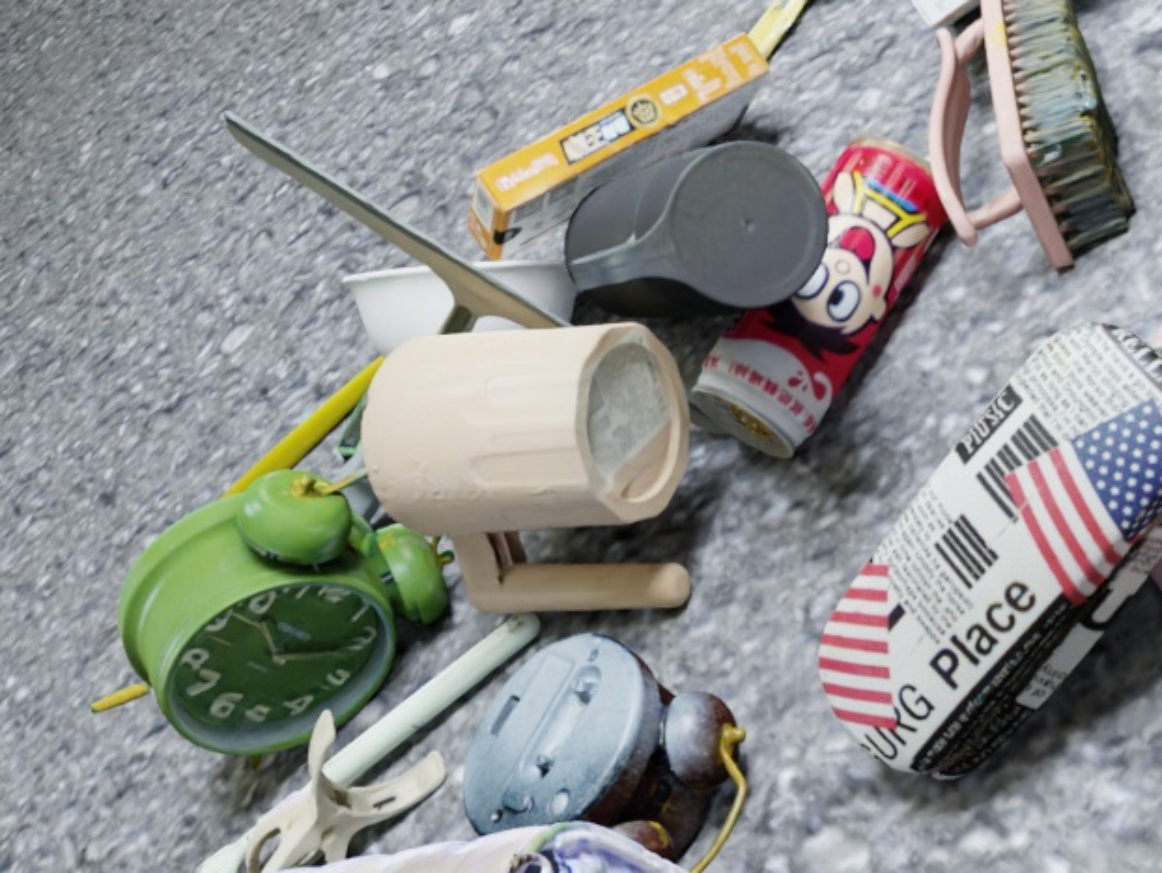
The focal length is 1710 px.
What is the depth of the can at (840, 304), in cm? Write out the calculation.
Opposite edges: (918, 156), (734, 437)
Real size ≈ 14.0 cm
Size in pixels = √((918 - 734)² + (437 - 156)²) = 336 px
Depth = focal length · real size / size in pixels = 1710 · 14.0 / 336 = 71.2 cm
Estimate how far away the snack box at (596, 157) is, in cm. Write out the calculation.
Opposite edges: (472, 237), (767, 60)
Real size ≈ 16.8 cm
Size in pixels = √((767 - 472)² + (237 - 60)²) = 344 px
Depth = focal length · real size / size in pixels = 1710 · 16.8 / 344 = 83.5 cm
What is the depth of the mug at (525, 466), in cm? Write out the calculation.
Opposite edges: (364, 459), (688, 459)
Real size ≈ 13.1 cm
Size in pixels = 688 - 364 = 324 px
Depth = focal length · real size / size in pixels = 1710 · 13.1 / 324 = 69.1 cm
